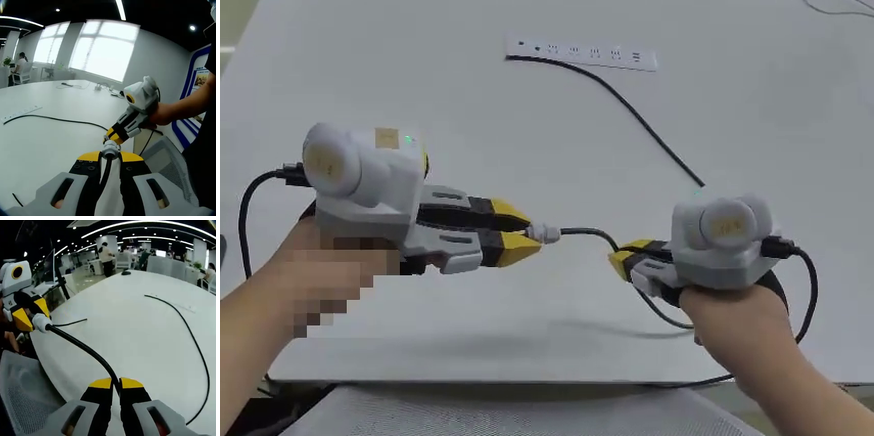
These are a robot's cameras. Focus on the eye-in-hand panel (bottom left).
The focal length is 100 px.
What depth would a depth sensor at the camera report for point column 52, row 362?
1. 16.5 cm 2. 27.4 cm 3. 75.7 cm 4. 45.5 cm
2.
Who is nearer to the camera, point column 92, row 251 or the gland at column 39, row 322?
1. the gland at column 39, row 322 2. point column 92, row 251
1.
how much deeper in the frame is point column 44, row 390 than point column 172, row 389
1. 7.6 cm 2. 3.6 cm
2.
Not the pixel distance, the real one: how far is point column 49, row 268 from the gland at column 39, row 322?
1. 63.0 cm 2. 28.0 cm 3. 42.0 cm
1.
Depth estimate for point column 87, row 318, please.
1. 28.3 cm 2. 19.9 cm 3. 40.3 cm
3.
